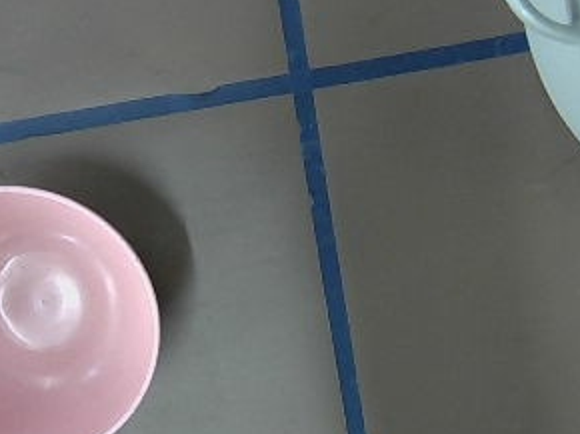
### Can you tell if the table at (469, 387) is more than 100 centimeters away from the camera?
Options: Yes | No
No

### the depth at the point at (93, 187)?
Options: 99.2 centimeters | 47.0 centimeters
47.0 centimeters

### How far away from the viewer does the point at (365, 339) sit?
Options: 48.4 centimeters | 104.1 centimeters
48.4 centimeters

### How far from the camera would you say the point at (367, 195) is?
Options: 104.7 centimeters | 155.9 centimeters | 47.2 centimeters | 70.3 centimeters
47.2 centimeters

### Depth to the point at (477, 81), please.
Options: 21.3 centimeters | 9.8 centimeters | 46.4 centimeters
46.4 centimeters

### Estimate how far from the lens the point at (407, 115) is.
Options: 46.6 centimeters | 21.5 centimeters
46.6 centimeters

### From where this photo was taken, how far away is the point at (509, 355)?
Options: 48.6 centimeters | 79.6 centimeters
48.6 centimeters

